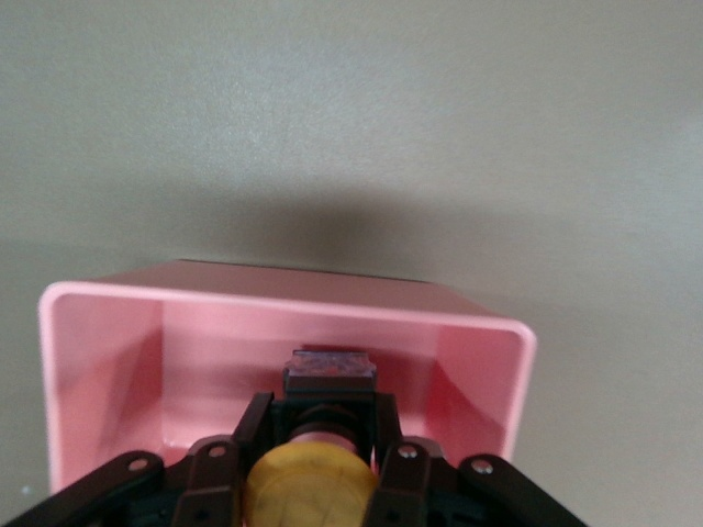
In camera coordinates, the yellow button at pixel <310, 482> has a depth of 109 mm.
The spot at pixel <153, 163> lies at a distance from the yellow button at pixel <310, 482> of about 140 mm.
In terms of distance to the camera, between the pink bin at pixel <109, 328> and the spot at pixel <600, 74> the larger belongs to the spot at pixel <600, 74>.
Measured from the camera, the farther of the spot at pixel <112, 466> and the spot at pixel <153, 163> is the spot at pixel <153, 163>.
In camera coordinates, the spot at pixel <141, 437> has a depth of 178 mm.
The spot at pixel <367, 206> has a depth from the camera of 187 mm.
When the spot at pixel <199, 457> and the spot at pixel <386, 231> are compared by distance to the camera, the closer is the spot at pixel <199, 457>.
